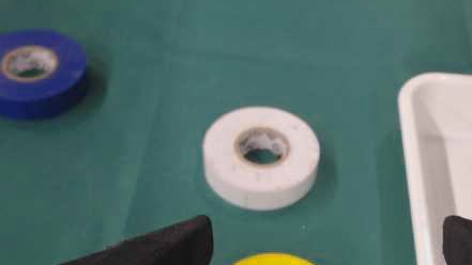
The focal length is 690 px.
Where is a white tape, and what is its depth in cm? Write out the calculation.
Pixel: (260, 187)
Endpoints: (203, 158), (319, 158)
Size in the image = 319 - 203 = 116 px
Physical size ~ 7.2 cm
Distance = focal length * physical size / size in the image = 690 * 7.2 / 116 = 42.8 cm
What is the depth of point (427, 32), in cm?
57.0
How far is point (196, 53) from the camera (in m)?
0.514
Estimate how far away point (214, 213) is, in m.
0.424
